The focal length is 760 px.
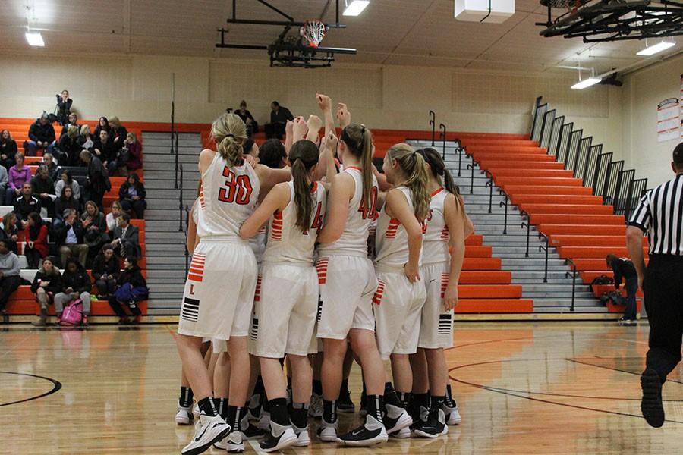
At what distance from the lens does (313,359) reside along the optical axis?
17.8ft

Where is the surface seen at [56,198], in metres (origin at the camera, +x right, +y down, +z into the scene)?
(-5.75, -0.59, 15.27)

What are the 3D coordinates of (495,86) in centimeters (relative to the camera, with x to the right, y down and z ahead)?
(466, -427, 2295)

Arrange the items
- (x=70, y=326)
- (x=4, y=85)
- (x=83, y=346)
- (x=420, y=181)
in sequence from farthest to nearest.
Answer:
(x=4, y=85), (x=70, y=326), (x=83, y=346), (x=420, y=181)

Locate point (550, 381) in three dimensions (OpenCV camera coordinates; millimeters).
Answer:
(1970, 1448, 7137)

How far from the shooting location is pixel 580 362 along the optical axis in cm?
853

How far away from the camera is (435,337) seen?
5035 millimetres

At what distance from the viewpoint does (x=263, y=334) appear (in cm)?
450

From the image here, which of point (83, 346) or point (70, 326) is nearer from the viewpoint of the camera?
point (83, 346)

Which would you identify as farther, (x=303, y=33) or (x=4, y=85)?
(x=4, y=85)

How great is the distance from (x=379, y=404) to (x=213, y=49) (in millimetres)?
17080

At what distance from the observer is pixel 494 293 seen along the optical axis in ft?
51.0

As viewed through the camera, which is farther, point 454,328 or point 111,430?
point 454,328

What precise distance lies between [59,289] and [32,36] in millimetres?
6686

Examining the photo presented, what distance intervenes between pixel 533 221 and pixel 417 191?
14533 mm

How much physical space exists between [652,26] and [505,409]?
757cm

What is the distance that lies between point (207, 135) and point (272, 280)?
16234 mm

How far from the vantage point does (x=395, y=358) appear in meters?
4.96

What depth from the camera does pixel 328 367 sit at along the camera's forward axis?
15.3 ft

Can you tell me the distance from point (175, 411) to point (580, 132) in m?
18.0

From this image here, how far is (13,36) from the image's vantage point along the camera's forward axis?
61.9 ft

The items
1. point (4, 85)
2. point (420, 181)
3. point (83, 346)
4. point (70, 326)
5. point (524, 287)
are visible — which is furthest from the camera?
point (4, 85)

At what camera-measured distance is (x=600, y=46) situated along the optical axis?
19672mm
